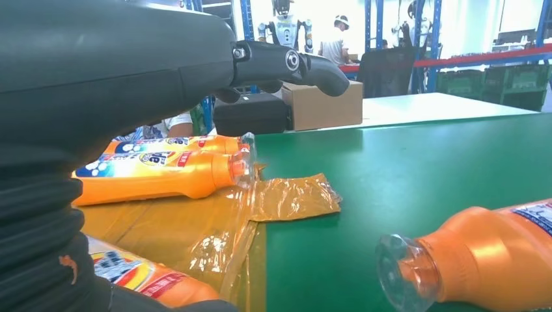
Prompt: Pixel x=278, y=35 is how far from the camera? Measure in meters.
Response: I'd say 3.284 m.

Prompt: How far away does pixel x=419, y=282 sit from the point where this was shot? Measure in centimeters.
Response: Close to 19.3 cm.

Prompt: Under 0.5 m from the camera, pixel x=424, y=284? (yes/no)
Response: yes

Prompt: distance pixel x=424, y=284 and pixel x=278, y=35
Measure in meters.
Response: Around 3.454 m, point to point.

